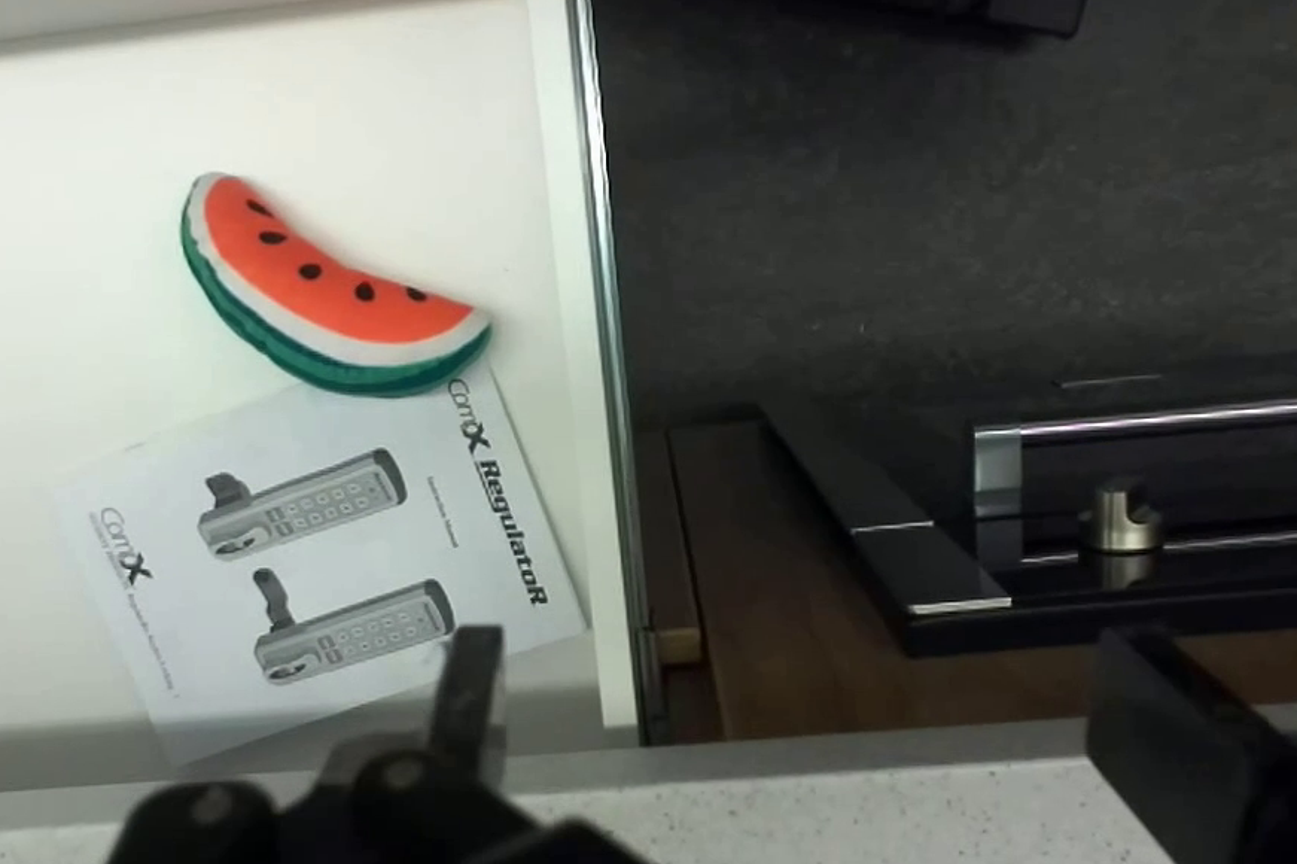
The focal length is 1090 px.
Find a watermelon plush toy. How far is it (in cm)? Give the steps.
Pixel: (370, 335)
Opposite edges: (182, 231), (450, 377)
Size in the image = sqrt((450 - 182)^2 + (377 - 231)^2) = 305 px
Physical size ≈ 12.4 cm
Distance from the camera = focal length * physical size / size in the image = 1090 * 12.4 / 305 = 44.3 cm
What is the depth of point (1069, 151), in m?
1.112
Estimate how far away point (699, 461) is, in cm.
95.5
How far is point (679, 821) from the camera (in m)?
0.354
